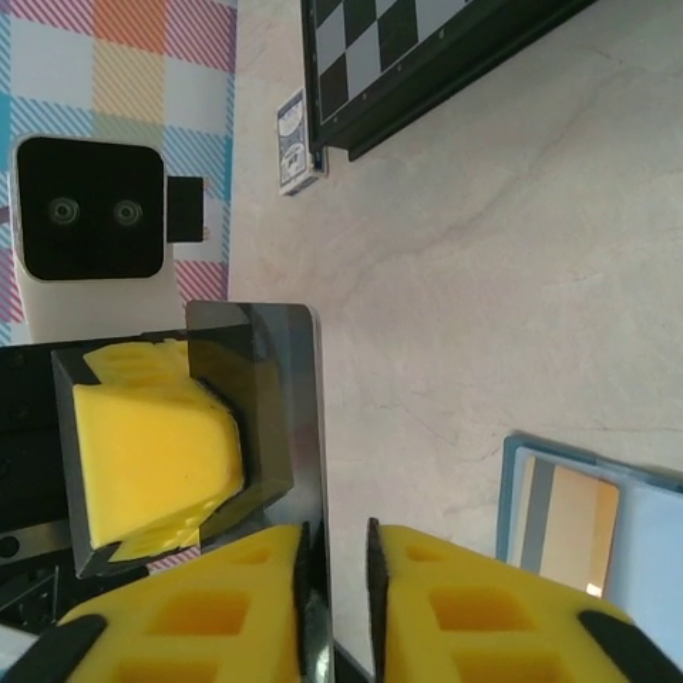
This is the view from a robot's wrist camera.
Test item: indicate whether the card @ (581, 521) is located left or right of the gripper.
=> Right, I think.
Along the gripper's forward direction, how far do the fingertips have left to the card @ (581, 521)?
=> Approx. 154 millimeters.
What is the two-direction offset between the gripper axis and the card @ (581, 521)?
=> Move 130 millimeters to the right and 140 millimeters down.
